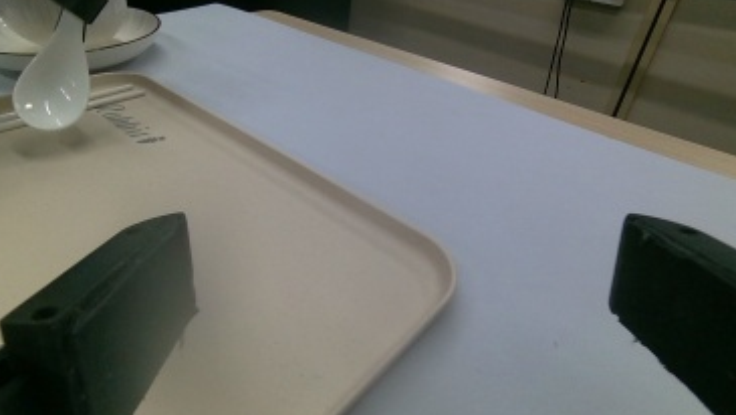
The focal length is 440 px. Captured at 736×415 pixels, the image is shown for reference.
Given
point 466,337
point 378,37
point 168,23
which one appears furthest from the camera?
point 378,37

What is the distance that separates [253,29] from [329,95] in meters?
0.226

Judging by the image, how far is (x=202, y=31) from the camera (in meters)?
0.550

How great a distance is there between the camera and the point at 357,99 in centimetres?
41.3

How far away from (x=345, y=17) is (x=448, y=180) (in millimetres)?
1269

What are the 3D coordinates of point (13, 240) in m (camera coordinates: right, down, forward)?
(-0.194, 0.018, 0.236)

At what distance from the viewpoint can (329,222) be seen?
263 mm

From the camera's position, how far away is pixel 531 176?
1.068ft

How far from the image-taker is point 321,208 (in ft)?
0.894

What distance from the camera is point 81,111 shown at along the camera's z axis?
0.307 metres

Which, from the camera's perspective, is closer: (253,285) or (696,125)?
(253,285)

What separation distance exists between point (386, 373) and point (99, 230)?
17.9 centimetres

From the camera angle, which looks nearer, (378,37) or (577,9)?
(577,9)

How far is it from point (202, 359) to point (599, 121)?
443mm

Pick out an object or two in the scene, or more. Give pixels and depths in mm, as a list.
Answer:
- tray (319, 250): 244 mm
- spoon (51, 85): 296 mm

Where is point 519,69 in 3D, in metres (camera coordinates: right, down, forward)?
(0.505, -0.462, 1.457)

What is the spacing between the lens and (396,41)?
166.9cm

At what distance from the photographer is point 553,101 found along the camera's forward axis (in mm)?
494
